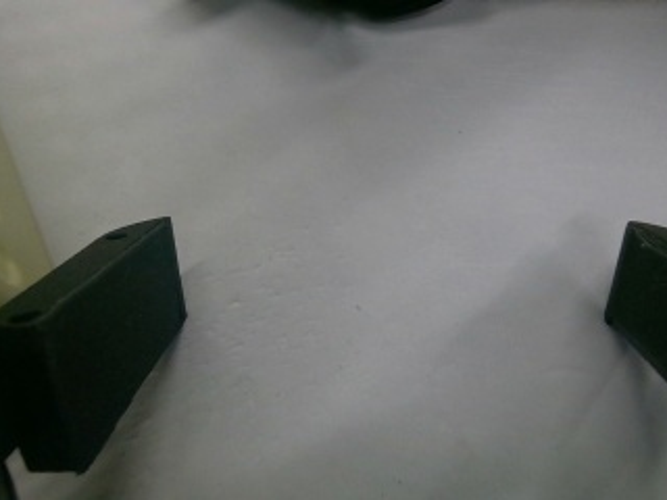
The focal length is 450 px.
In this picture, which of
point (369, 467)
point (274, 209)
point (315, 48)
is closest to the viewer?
point (369, 467)

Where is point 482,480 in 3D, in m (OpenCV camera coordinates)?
(0.028, 0.044, 0.084)

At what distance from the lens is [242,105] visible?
123 millimetres

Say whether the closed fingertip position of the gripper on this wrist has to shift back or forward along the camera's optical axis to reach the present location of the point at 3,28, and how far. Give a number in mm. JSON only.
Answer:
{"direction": "forward", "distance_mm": 27}

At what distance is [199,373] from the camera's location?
95 millimetres

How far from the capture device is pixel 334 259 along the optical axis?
0.104 meters

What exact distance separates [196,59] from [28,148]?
0.161 ft

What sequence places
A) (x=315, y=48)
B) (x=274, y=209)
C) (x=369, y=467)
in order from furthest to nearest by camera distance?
(x=315, y=48) > (x=274, y=209) > (x=369, y=467)

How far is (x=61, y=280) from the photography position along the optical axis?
0.067 metres

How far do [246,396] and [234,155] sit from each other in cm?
5.9

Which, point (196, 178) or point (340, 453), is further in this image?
point (196, 178)

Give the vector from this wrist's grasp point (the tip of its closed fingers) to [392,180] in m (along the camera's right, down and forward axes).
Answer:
(-0.003, -0.019, 0.001)

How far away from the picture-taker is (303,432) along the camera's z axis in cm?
8.9

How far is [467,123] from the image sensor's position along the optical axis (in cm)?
11.7

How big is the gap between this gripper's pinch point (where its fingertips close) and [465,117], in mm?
42

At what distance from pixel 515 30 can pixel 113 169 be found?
0.390 ft

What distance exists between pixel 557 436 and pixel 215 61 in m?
0.126

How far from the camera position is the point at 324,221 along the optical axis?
0.108m

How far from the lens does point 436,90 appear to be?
0.123 meters

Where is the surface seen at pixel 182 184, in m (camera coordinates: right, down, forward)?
(-0.037, -0.016, 0.114)

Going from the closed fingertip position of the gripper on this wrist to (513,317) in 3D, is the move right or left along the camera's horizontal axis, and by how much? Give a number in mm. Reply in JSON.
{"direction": "right", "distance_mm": 21}

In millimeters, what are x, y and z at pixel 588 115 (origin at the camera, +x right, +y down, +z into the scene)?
(69, -37, 117)

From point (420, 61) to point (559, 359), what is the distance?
0.287 ft

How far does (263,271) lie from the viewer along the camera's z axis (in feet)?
0.339

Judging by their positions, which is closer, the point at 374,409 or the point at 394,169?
the point at 374,409

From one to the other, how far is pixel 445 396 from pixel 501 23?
11.0cm
